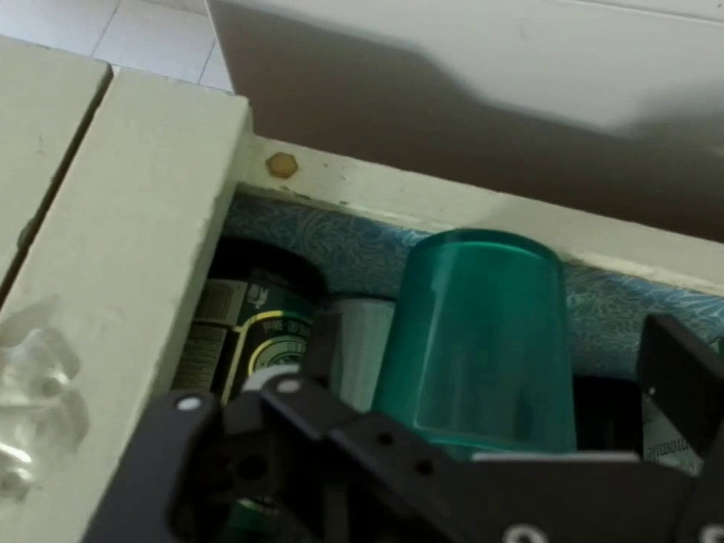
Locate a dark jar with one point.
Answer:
(265,317)

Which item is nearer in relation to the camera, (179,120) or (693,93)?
(179,120)

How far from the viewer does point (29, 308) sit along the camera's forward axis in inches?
6.12

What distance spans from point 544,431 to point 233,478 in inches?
3.97

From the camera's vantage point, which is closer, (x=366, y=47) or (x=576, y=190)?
(x=366, y=47)

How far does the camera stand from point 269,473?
117 mm

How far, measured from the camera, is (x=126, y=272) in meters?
0.163

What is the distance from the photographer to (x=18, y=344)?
0.496 feet

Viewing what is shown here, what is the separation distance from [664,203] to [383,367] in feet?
0.741

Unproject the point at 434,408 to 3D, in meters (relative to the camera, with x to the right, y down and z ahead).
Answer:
(0.023, 0.043, 0.173)

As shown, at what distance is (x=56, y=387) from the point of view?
14.8 cm

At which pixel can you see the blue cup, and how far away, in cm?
[481,340], 18.2 cm

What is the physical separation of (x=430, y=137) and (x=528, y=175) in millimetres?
65

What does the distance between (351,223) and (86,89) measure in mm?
100

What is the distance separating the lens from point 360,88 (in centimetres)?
29.0

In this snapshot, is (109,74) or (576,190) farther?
(576,190)

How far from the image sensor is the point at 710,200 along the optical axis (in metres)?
0.315

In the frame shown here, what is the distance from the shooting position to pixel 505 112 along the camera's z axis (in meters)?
0.286

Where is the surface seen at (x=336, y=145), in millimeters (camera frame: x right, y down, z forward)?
(-15, -77, 338)
